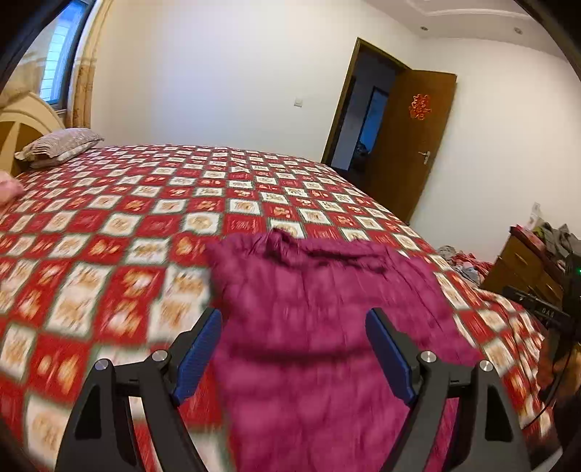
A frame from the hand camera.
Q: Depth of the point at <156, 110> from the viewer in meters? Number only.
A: 1.5
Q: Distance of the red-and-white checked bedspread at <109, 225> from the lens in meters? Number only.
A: 0.4
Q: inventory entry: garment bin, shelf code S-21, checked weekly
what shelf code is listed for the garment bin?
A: S-21
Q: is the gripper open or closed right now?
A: it's open
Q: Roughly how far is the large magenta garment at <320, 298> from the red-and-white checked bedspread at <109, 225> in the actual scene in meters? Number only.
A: 0.5
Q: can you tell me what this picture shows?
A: a gripper's two dark fingers are over a magenta piece of clothing spread on a red and white patterned bed, with an open brown door and white walls behind.
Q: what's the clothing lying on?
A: it's lying on a bed with a red and white patterned cover.
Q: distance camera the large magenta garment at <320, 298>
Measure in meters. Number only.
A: 0.3
